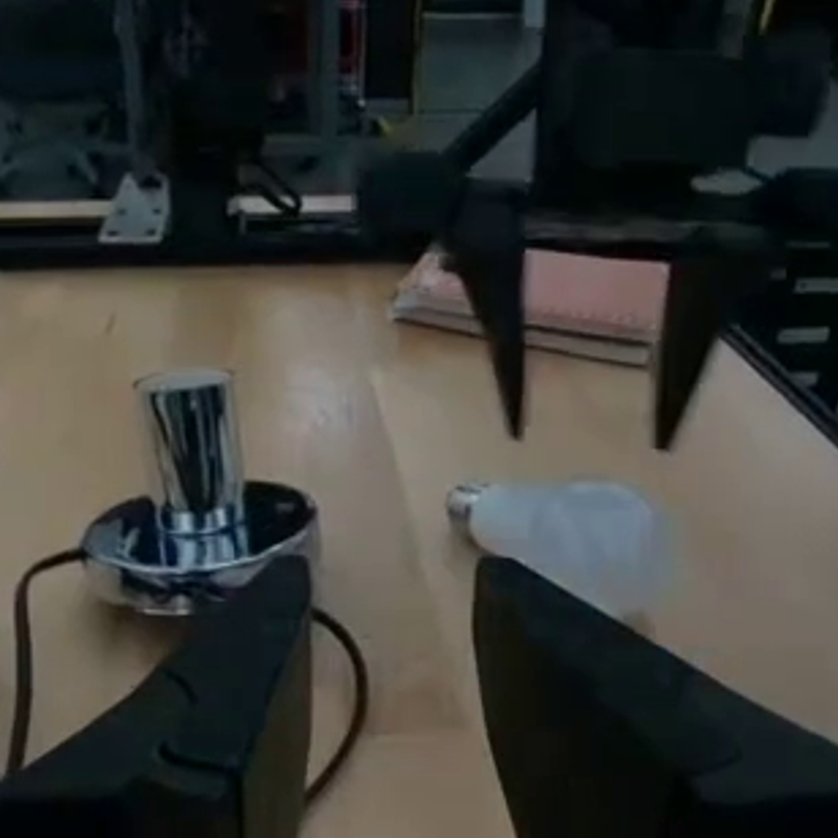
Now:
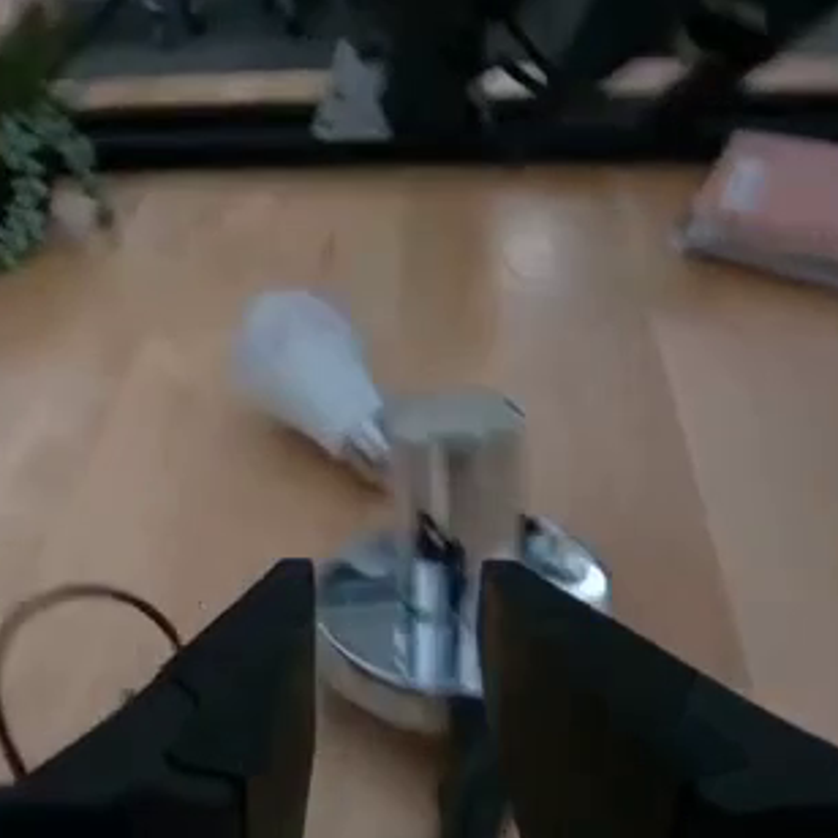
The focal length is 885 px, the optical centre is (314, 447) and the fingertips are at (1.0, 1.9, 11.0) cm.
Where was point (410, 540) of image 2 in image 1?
[161, 478]
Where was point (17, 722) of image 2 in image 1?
out of view
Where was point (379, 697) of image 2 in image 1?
[145, 596]
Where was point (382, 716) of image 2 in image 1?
[142, 609]
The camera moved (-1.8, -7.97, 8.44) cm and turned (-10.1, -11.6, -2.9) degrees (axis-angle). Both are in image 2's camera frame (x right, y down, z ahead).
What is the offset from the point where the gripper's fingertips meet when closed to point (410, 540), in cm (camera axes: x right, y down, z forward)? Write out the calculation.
Match in image 1: (161, 478)
Lens distortion: small
With the camera's turn undone = (161, 478) rotated by (10.1, 11.6, 2.9) degrees = (344, 318)
Shift in y = 318 − 540 = -222 px
Pixels from centre = 318 − 447 = -129 px
Depth = (focal length × move down − pixels from centre × move ahead) / shift = (885 × (-7.97) − (-129) × 8.44) / (-222) = (-7053.45 − (-1088.76)) / (-222) = -5964.69 / (-222) = 26.9 cm
Right of the camera = (x − centre x) × depth / focal length = (410 − 314) × 26.9 / 885 = 2.9 cm
Down from the camera = (y − centre y) × depth / focal length = (540 − 447) × 26.9 / 885 = 2.8 cm
Offset = (right, down, depth) − fingertips = (2.9, 2.8, 26.9) − (1.0, 1.9, 11.0) = (1.9, 0.9, 15.9) cm
If I closed now, would that point be between the fingertips? no
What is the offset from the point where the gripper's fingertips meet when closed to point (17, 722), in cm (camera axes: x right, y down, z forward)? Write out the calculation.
Match in image 1: out of view, so can't triangulate
Depth ≈ 29.9 cm
Right of the camera = (x − centre x) × depth / focal length = (17 − 314) × 29.9 / 885 = -10.0 cm
Down from the camera = (y − centre y) × depth / focal length = (722 − 447) × 29.9 / 885 = 9.3 cm
Offset = (right, down, depth) − fingertips = (-10.0, 9.3, 29.9) − (1.0, 1.9, 11.0) = (-11.0, 7.4, 18.9) cm
If I closed now, would that point be between the fingertips? no
